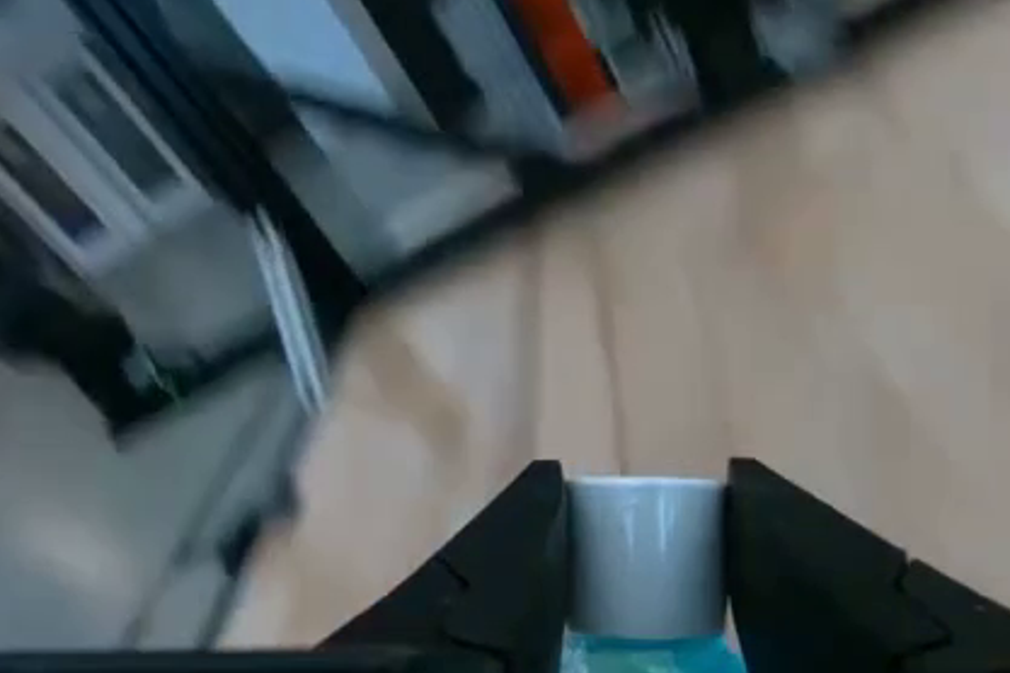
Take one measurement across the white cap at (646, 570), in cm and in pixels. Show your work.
Real size ≈ 1.8 cm
Edges: (646, 478), (646, 637)
Size in the image = 637 - 478 = 159 px
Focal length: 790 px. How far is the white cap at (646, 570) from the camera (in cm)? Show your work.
Distance from the camera = focal length × real size / size in the image = 790 × 1.8 / 159 = 8.9 cm
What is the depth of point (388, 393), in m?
0.519
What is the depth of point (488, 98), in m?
0.625
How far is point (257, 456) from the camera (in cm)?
54.8
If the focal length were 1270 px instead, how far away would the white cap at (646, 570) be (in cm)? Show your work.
Distance from the camera = focal length × real size / size in the image = 1270 × 1.8 / 159 = 14.4 cm
